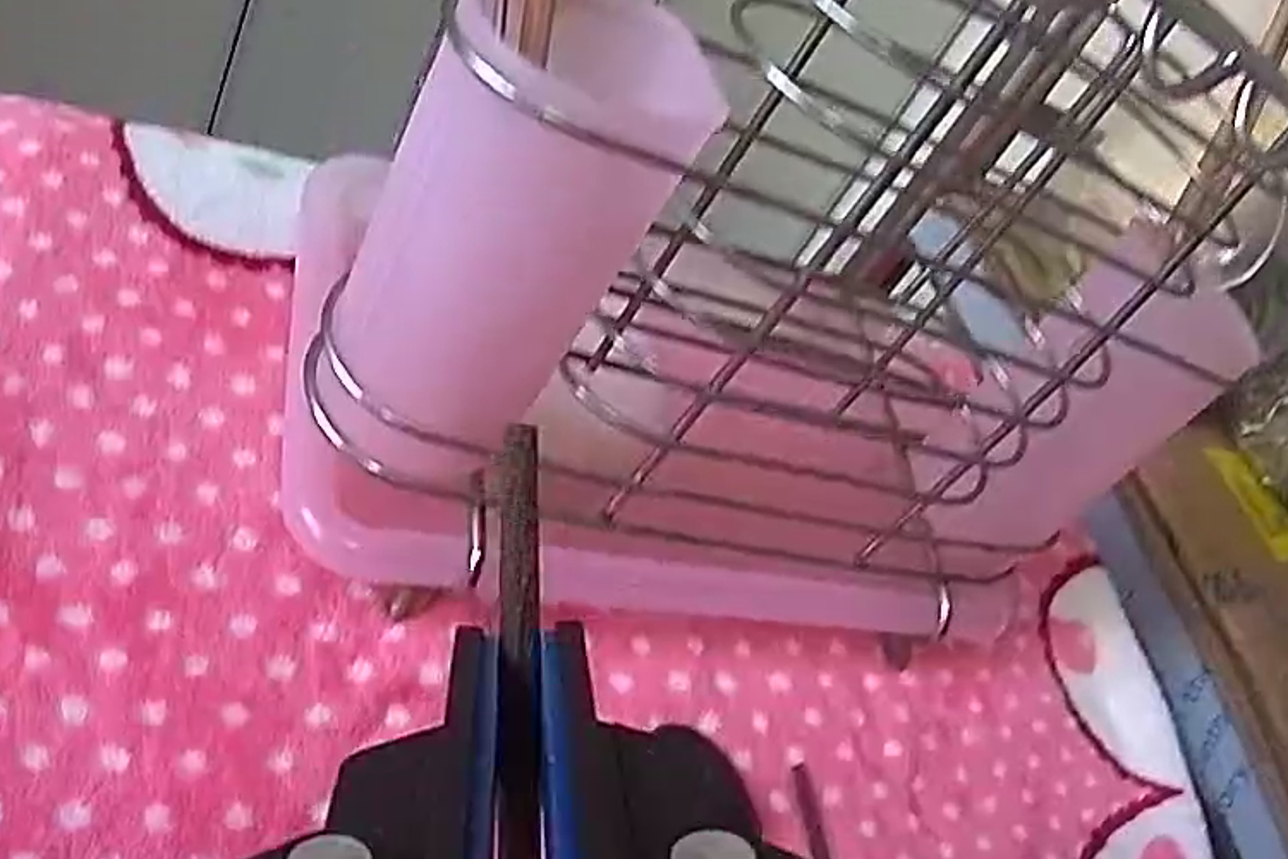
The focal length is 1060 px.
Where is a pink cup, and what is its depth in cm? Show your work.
Position in the image: (507, 224)
Edges: (396, 151), (606, 292)
Apparent size = sqrt((606 - 396)**2 + (292 - 151)**2) = 253 px
True size ~ 5.7 cm
Distance = focal length * true size / apparent size = 1060 * 5.7 / 253 = 23.9 cm
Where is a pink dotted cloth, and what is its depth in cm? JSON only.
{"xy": [78, 681], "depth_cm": 24.4}
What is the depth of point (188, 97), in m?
1.011
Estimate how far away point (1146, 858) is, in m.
0.346
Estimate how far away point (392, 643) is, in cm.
29.5
